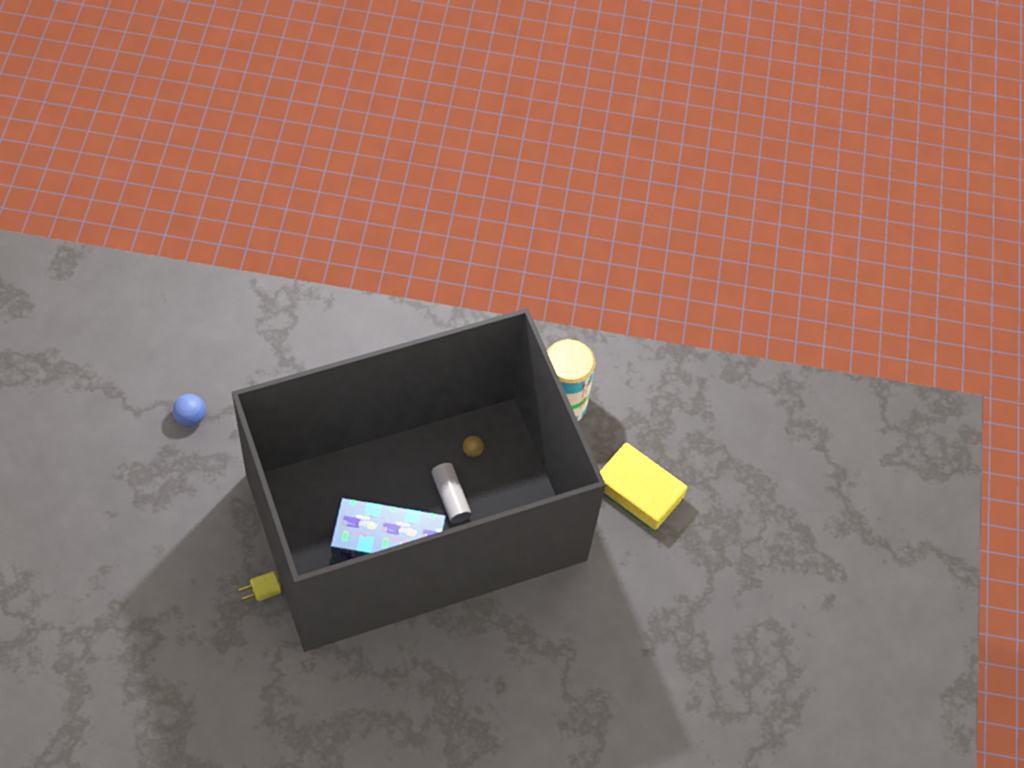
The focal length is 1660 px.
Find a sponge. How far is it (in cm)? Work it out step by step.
Position in the image: (641, 487)
Edge pixels: (607, 463), (672, 510)
Size in pixels = √((672 - 607)² + (510 - 463)²) = 80 px
Physical size ≈ 10.5 cm
Depth = focal length · physical size / size in pixels = 1660 · 10.5 / 80 = 217.9 cm
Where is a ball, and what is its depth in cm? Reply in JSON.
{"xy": [189, 410], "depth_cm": 216.9}
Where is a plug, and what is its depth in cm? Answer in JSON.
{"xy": [263, 586], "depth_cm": 207.4}
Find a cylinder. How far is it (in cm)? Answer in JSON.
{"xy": [451, 493], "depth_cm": 214.1}
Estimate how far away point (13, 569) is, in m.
2.086
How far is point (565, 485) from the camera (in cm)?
211.4
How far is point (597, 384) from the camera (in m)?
2.273
